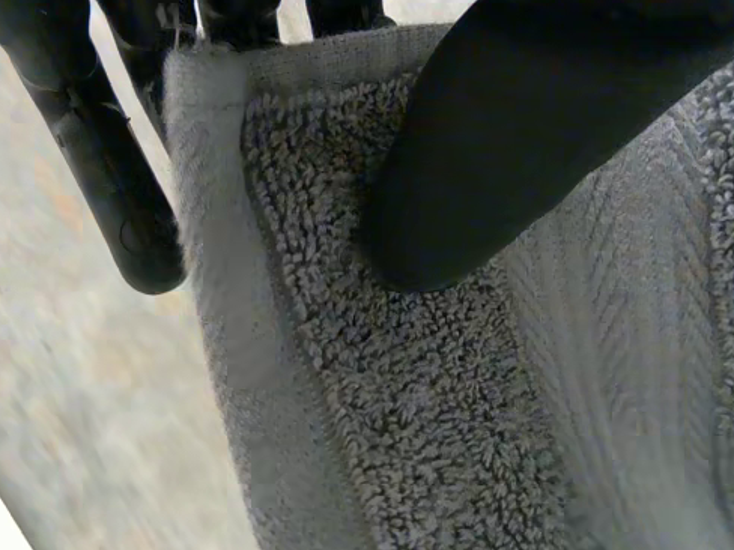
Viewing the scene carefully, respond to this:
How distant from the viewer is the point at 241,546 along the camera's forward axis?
2.108ft

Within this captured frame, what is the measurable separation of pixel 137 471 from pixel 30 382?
0.153 m

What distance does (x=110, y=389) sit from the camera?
63.5cm

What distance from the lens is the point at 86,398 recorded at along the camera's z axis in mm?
630

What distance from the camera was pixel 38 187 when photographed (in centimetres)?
63.5

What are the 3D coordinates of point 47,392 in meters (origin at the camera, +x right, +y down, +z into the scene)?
(-0.351, 0.130, 0.624)

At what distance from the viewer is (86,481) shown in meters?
0.623

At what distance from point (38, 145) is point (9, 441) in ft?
1.082

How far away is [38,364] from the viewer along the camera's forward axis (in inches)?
24.58

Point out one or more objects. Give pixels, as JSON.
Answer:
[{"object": "towel", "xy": [474, 417]}]

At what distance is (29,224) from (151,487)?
32.3 centimetres

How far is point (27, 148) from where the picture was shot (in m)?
0.635

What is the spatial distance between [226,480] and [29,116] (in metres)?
0.467

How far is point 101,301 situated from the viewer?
0.641 meters

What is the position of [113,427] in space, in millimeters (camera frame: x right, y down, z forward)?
(-280, 169, 632)
